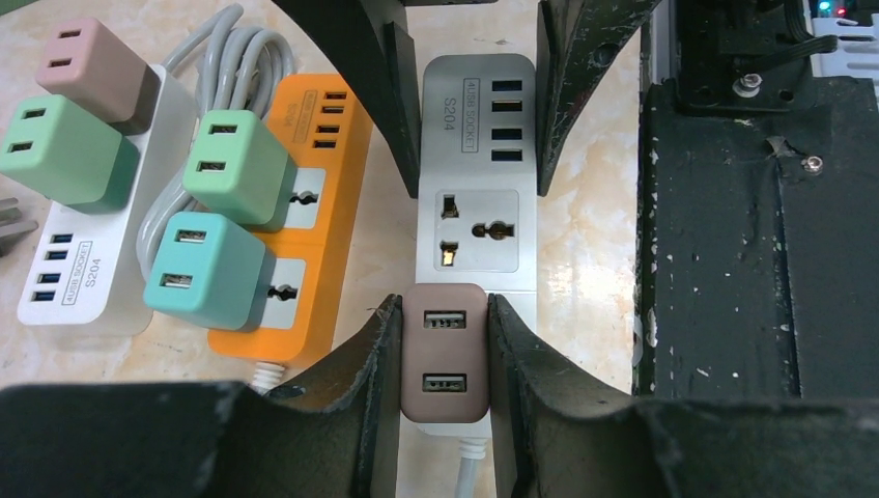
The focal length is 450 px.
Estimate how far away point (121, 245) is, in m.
0.227
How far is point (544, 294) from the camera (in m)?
0.226
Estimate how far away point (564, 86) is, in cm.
14.3
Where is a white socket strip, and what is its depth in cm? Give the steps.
Location: (477, 182)
Endpoints: (419, 191), (536, 191)
Apparent size = 536 - 419 = 117 px
Real size ≈ 4.7 cm
Depth = focal length * real size / apparent size = 450 * 4.7 / 117 = 18.1 cm
